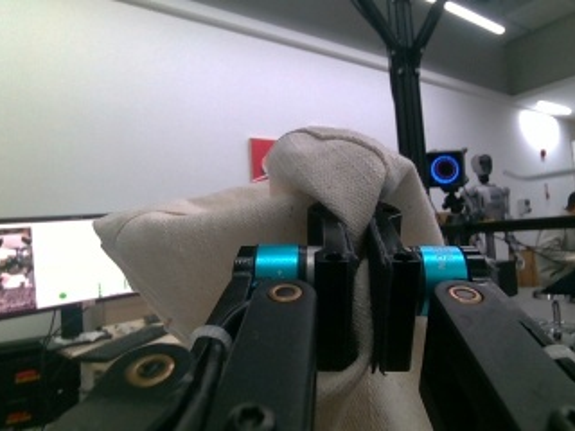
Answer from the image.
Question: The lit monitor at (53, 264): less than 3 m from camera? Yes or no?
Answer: Yes.

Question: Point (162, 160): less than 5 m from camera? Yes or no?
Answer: Yes.

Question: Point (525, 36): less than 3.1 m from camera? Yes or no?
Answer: No.

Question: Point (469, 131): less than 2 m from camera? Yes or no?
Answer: No.

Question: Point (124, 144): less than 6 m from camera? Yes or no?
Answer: Yes.

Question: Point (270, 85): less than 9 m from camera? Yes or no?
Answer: Yes.

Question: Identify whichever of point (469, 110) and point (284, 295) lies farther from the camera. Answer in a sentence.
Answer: Checking point (469, 110) against point (284, 295), the farther from the camera turns out to be point (469, 110).

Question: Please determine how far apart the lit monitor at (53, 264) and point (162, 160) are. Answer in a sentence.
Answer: distance from the lit monitor at (53, 264) to point (162, 160) is roughly 1.80 m

